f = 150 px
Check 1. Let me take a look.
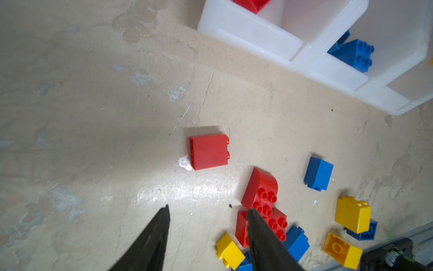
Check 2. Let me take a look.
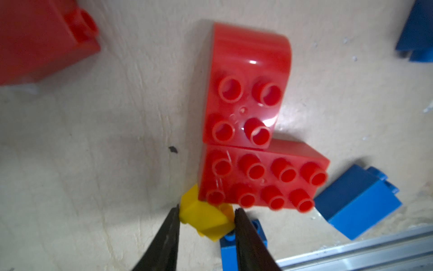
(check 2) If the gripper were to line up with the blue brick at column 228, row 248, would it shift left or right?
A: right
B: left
A
